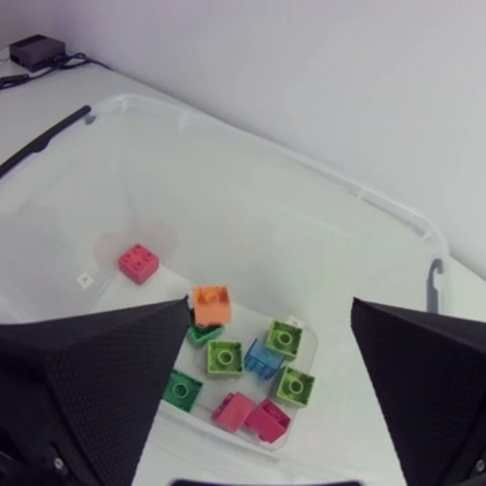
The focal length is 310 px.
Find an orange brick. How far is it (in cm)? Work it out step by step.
Pixel: (211, 303)
Endpoints: (211, 286), (211, 326)
Size in the image = 326 − 286 = 40 px
Actual size ≈ 3.6 cm
Depth = focal length × actual size / size in the image = 310 × 3.6 / 40 = 27.9 cm
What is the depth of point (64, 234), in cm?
31.0
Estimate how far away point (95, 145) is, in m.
0.207
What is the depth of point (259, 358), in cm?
26.2
